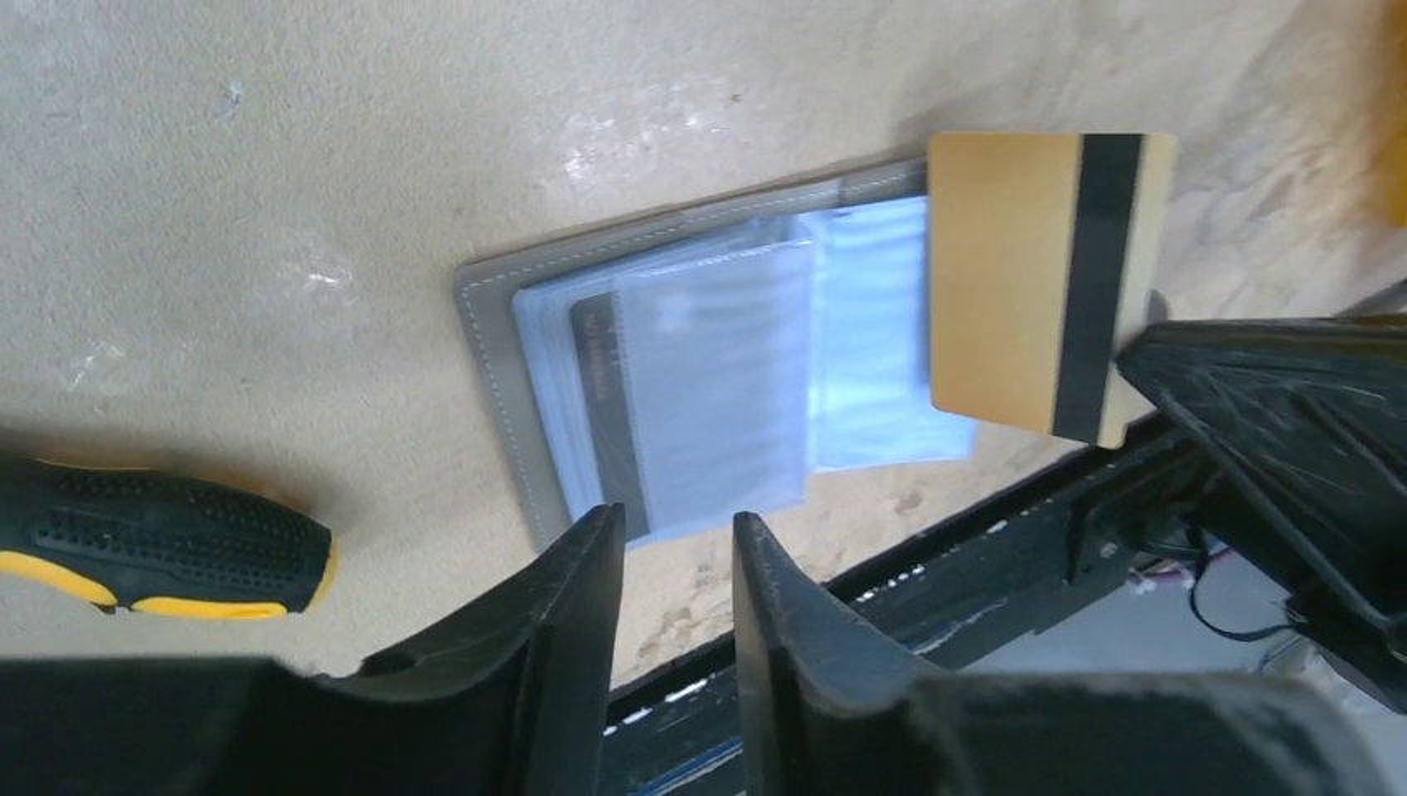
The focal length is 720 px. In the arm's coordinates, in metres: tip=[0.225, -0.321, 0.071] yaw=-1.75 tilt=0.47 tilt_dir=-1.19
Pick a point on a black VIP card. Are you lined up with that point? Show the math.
Black VIP card: at (593, 310)
Where the gripper would land: (609, 401)
Error right in the image ≈ -0.002 m
Error up in the image ≈ 0.027 m
Image right, in the arm's axes = (cos(yaw), sin(yaw)) = (cos(-1.75), sin(-1.75)) = (-0.178, -0.984)
Image up, in the arm's axes = (-sin(yaw), cos(yaw)) = (0.984, -0.178)
Move = error right × image right + error up × image up = -0.002 × (-0.178, -0.984) + 0.027 × (0.984, -0.178) = (0.027, -0.003) m
New position = tip + move = (0.225, -0.321) + (0.027, -0.003) = (0.252, -0.324) m
Length of the move = √(0.027² + (-0.003)²) = 0.027 m
Lined up (within 0.02 m)? 0.027 ≥ 0.02, so no
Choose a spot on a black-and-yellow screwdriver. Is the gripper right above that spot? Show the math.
Black-and-yellow screwdriver: at (158, 543)
Where the gripper would land: (609, 401)
Error right in the image ≈ -0.099 m
Error up in the image ≈ -0.003 m
Image right, in the arm's axes = (cos(yaw), sin(yaw)) = (cos(-1.75), sin(-1.75)) = (-0.178, -0.984)
Image up, in the arm's axes = (-sin(yaw), cos(yaw)) = (0.984, -0.178)
Move = error right × image right + error up × image up = -0.099 × (-0.178, -0.984) + (-0.003) × (0.984, -0.178) = (0.015, 0.098) m
New position = tip + move = (0.225, -0.321) + (0.015, 0.098) = (0.240, -0.223) m
Length of the move = √(0.015² + 0.098²) = 0.099 m
Lined up (within 0.02 m)? 0.099 ≥ 0.02, so no
